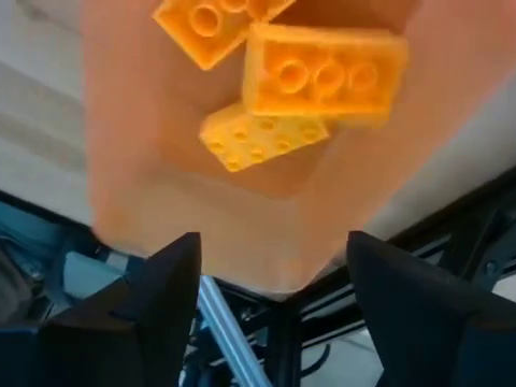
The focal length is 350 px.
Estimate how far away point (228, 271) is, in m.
0.210
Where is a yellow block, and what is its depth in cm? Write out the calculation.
Location: (321, 71)
Edges: (245, 68), (401, 77)
Size in the image = sqrt((401 - 245)**2 + (77 - 68)**2) = 156 px
Actual size ~ 7.0 cm
Distance = focal length * actual size / size in the image = 350 * 7.0 / 156 = 15.7 cm
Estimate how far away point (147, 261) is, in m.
0.084
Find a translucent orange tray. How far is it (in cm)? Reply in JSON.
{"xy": [274, 213], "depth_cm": 23.6}
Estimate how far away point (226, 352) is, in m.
0.325
